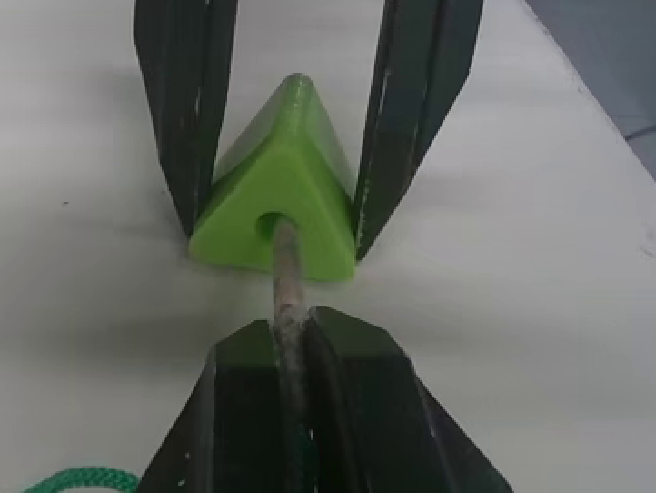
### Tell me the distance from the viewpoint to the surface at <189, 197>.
13.6 centimeters

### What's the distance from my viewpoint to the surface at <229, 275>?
14.0 centimeters

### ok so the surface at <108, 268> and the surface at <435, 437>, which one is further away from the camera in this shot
The surface at <108, 268>

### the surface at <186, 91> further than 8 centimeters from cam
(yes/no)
Yes

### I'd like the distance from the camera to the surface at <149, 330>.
12.7 centimeters

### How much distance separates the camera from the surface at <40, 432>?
10.9 centimeters

